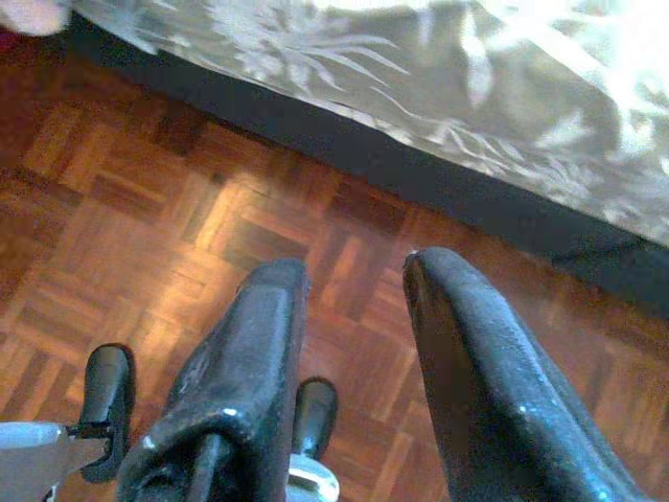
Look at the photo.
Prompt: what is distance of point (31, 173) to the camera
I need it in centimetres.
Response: about 70.8 cm

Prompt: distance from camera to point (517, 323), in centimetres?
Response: about 6.6 cm

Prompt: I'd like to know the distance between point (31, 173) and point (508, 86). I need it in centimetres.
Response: about 74.7 cm

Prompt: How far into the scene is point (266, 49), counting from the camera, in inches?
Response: about 16.8 in

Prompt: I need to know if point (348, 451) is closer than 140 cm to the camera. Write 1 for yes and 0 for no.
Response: 1

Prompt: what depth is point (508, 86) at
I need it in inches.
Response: about 14.2 in

